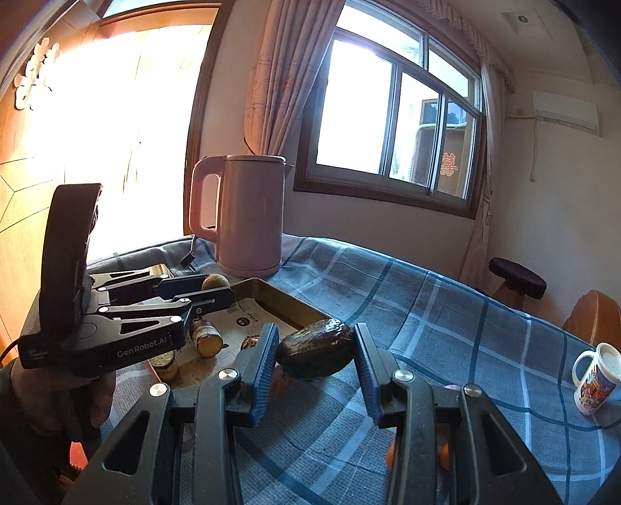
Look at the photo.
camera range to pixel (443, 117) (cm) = 138.8
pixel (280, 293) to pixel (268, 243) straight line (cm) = 15.1
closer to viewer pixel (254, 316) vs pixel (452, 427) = pixel (452, 427)
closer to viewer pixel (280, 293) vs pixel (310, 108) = pixel (280, 293)
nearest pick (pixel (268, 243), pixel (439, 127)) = pixel (268, 243)
